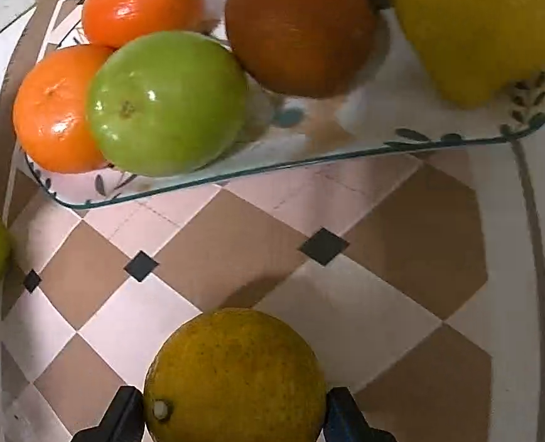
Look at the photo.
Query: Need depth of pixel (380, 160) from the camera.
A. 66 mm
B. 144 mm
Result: B. 144 mm
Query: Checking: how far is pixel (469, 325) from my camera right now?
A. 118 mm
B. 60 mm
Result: A. 118 mm
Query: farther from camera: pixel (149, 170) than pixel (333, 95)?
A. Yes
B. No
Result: B. No
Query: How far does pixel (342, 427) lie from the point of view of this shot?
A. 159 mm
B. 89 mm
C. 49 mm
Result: B. 89 mm
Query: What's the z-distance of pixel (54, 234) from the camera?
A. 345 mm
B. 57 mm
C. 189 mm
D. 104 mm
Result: C. 189 mm
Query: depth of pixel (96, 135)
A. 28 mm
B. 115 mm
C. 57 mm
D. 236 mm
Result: B. 115 mm
